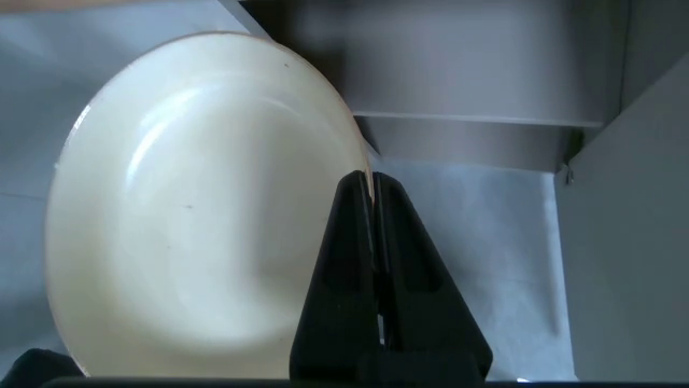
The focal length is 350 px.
- How far does the plate at 205,205 lie from the point of view of this shot? Tell me briefly.
- I'd estimate 18.6cm.
- Length of the straight line joining the cabinet shelf at 473,108 and the point at 279,122? Tell me briefly.
- Close to 41.7cm.
- Tell me the distance from the camera to the cabinet shelf at 473,108. Tell me briefly.
- It's roughly 51.8cm from the lens.
- how far away is the point at 399,144 from the camera in this shot
Tell me briefly.
- 82.3cm from the camera.
- camera to the point at 120,179 distance pls
Tell me briefly.
- I'd say 18.3cm.
- Depth ordering question: the point at 279,122 in front of the point at 397,149 relative to the camera?
- Yes.
- What's the camera depth reading for the point at 628,277? Tell me briefly.
- Approximately 36.7cm.
- i need the depth for the point at 228,295
Tell me briefly.
- 17.9cm or so.
